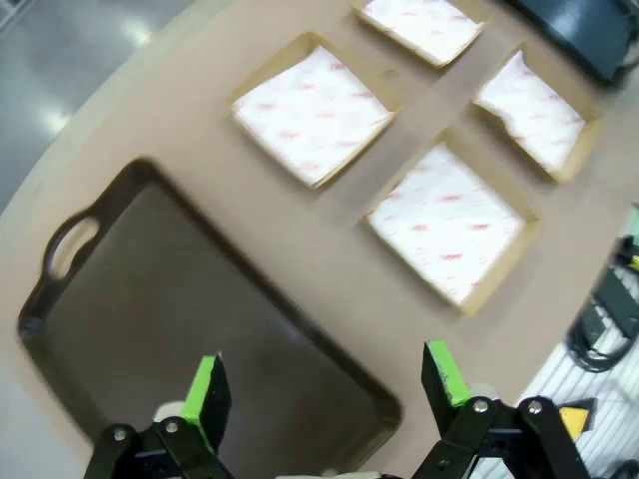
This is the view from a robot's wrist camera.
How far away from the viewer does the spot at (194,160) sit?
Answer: 38.0 cm
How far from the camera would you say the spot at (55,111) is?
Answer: 105.9 cm
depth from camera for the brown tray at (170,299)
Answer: 35.4 cm
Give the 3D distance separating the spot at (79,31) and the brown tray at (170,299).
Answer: 147.7 cm
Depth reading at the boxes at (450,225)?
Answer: 36.1 cm
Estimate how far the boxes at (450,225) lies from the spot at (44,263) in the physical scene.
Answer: 46.4 cm
